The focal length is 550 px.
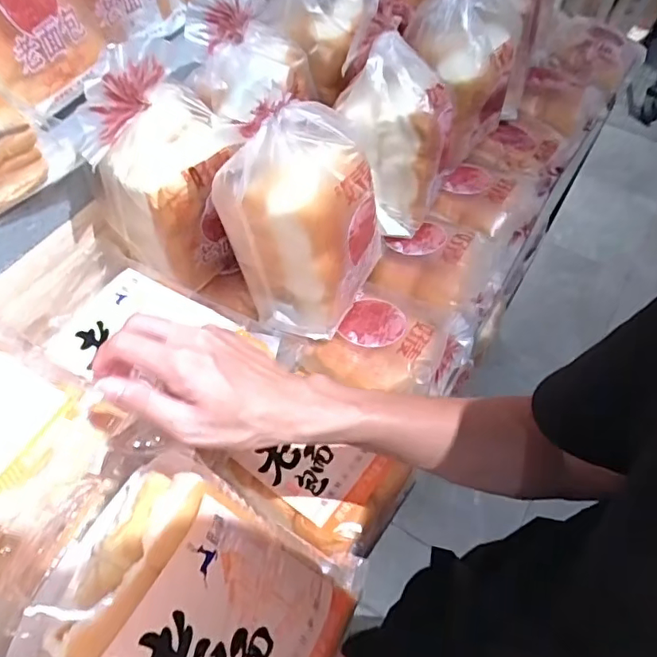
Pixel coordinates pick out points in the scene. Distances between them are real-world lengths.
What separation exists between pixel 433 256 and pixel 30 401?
0.45 meters

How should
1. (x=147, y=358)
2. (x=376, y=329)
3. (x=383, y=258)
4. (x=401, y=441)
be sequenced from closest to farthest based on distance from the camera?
(x=147, y=358) → (x=401, y=441) → (x=376, y=329) → (x=383, y=258)

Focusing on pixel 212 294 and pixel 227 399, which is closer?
pixel 227 399

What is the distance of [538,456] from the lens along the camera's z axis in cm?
41.7

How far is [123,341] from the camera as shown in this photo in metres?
0.36

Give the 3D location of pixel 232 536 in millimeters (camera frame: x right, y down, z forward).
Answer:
(-61, 132, 352)

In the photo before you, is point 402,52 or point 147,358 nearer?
point 147,358

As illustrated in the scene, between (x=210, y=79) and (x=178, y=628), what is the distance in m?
0.49

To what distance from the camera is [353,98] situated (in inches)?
23.75

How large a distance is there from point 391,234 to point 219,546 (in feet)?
1.43

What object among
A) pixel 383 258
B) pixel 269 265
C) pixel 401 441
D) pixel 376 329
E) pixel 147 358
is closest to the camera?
pixel 147 358

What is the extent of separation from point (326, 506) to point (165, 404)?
226 millimetres

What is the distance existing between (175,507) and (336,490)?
7.38 inches

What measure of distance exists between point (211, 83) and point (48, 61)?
15.2cm

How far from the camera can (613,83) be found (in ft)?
3.09

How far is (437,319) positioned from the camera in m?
0.62

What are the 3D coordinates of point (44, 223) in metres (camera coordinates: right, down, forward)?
(-0.281, -0.105, 0.549)

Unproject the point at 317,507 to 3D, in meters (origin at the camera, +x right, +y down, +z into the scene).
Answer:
(-0.010, 0.167, 0.519)

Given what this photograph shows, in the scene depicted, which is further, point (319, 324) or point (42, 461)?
point (319, 324)

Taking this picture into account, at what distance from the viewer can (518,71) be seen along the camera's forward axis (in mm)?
777

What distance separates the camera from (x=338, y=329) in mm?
608

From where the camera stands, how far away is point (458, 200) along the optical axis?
2.433 ft

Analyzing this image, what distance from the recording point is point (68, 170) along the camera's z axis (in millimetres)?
530
